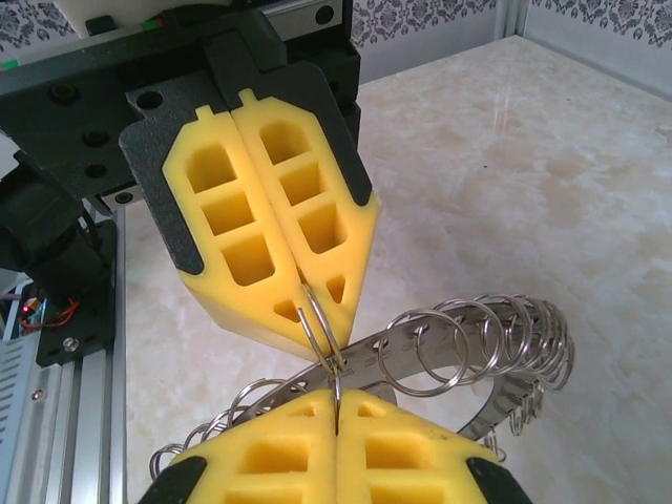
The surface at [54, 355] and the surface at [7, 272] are 0.190 metres apart.
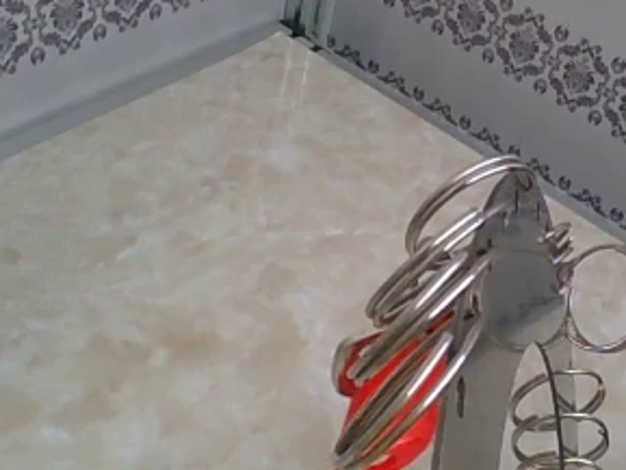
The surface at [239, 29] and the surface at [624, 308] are 0.466 metres apart.
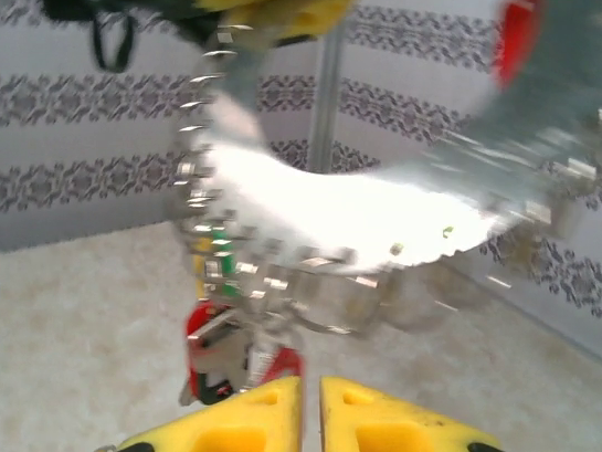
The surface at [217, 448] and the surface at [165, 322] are 0.499 metres apart.
